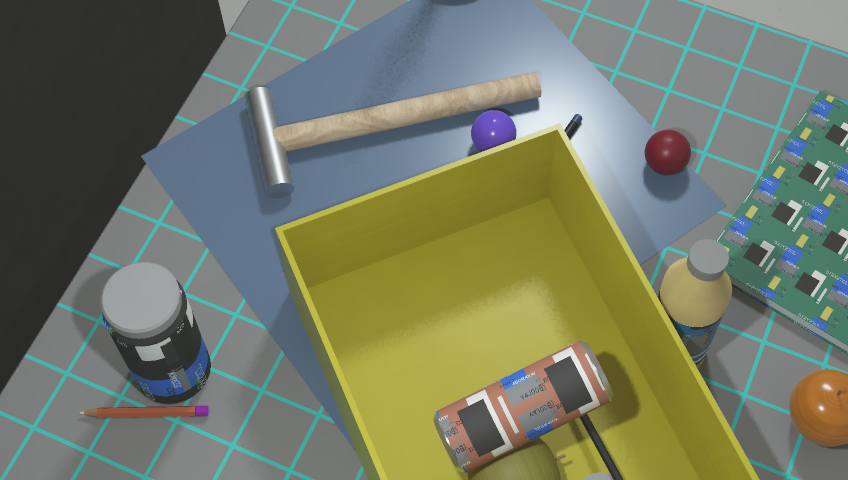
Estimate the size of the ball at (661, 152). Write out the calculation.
True size: about 4.2 cm
Opposite edges: (644, 152), (690, 152)
Apparent size = 690 - 644 = 46 px
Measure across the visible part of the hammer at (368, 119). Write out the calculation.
True size: about 27.7 cm
Opposite edges: (255, 145), (539, 82)
Apparent size = sqrt((539 - 255)^2 + (145 - 82)^2) = 291 px
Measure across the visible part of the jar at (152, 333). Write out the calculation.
True size: about 6.4 cm
Opposite edges: (118, 347), (194, 317)
Apparent size = sqrt((194 - 118)^2 + (347 - 317)^2) = 82 px
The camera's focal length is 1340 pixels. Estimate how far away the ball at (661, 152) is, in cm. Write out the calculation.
Distance = focal length * true size / apparent size = 1340 * 4.2 / 46 = 122.3 cm
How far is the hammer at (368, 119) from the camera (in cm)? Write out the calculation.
Distance = focal length * true size / apparent size = 1340 * 27.7 / 291 = 127.6 cm
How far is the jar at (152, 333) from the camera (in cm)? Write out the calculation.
Distance = focal length * true size / apparent size = 1340 * 6.4 / 82 = 104.6 cm
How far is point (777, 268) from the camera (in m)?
1.201
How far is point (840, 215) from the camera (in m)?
1.226
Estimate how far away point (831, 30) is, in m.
2.126
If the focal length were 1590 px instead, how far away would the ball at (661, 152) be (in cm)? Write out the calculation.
Distance = focal length * true size / apparent size = 1590 * 4.2 / 46 = 145.2 cm
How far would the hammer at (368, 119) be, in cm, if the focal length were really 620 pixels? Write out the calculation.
Distance = focal length * true size / apparent size = 620 * 27.7 / 291 = 59.0 cm
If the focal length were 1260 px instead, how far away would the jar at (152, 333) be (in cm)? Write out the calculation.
Distance = focal length * true size / apparent size = 1260 * 6.4 / 82 = 98.3 cm
